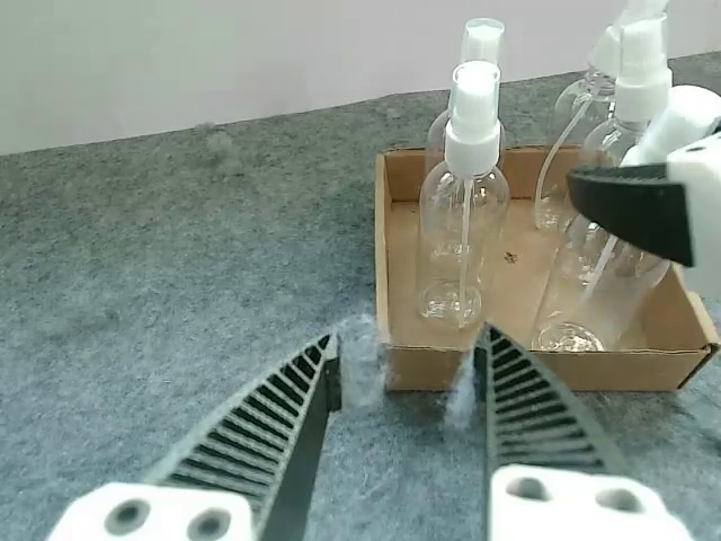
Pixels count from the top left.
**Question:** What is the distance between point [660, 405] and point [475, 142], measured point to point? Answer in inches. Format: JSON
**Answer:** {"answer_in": 6.5}

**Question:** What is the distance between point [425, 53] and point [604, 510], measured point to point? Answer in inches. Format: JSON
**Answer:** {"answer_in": 16.5}

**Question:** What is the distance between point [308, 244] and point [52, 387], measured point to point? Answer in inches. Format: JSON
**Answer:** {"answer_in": 6.5}

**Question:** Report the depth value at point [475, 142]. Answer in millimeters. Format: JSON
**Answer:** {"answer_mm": 205}

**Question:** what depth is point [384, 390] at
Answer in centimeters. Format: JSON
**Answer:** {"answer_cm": 26.4}

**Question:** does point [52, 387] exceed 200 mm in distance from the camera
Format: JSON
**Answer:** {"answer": true}

